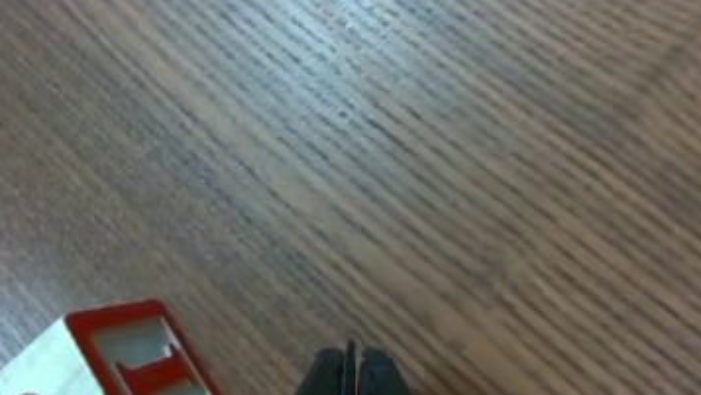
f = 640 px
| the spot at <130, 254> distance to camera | 14 centimetres |
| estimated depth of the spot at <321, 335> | 13 centimetres |
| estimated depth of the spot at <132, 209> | 14 centimetres |
